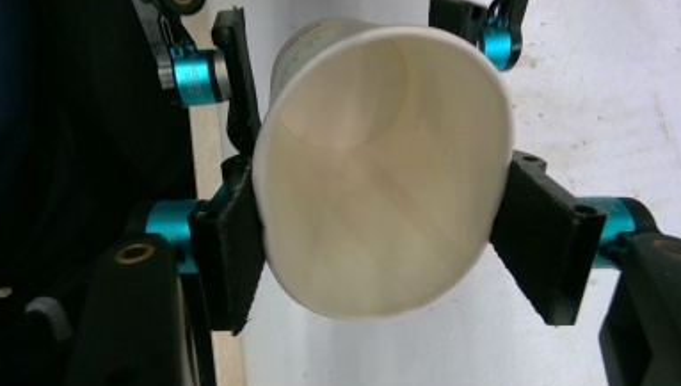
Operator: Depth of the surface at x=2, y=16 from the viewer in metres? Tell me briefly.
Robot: About 0.247 m.
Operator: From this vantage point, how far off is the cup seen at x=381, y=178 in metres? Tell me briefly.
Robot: The cup seen at x=381, y=178 sits about 0.136 m away.
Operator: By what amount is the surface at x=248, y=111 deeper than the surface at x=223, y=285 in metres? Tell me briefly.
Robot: It's 0.044 m deeper.
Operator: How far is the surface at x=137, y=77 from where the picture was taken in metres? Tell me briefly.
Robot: Approximately 0.314 m.
